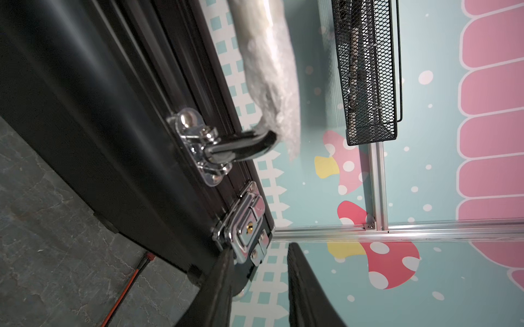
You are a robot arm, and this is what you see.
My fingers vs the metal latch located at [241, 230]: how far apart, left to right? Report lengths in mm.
12 millimeters left
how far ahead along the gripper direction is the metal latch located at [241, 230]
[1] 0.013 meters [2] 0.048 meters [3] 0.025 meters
3
